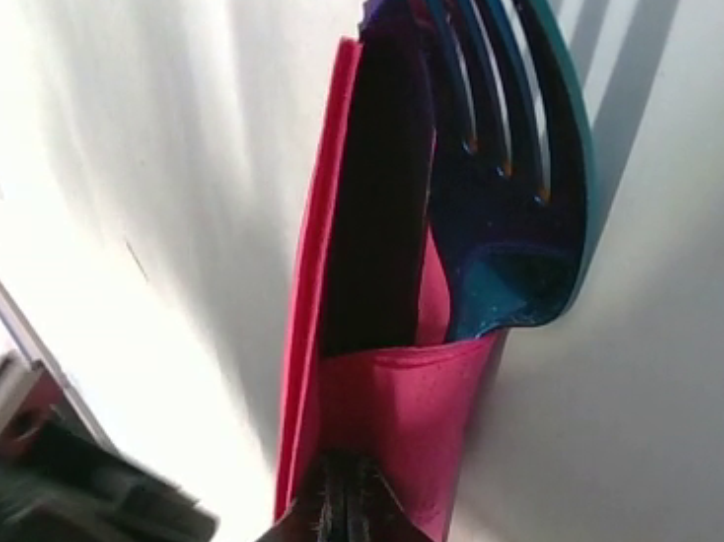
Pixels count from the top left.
### What is the distance between the camera and the dark blue utensils located at (498,136)? No need to be exact. Use a full sentence.
Measured from the camera, the dark blue utensils located at (498,136) is 9cm away.

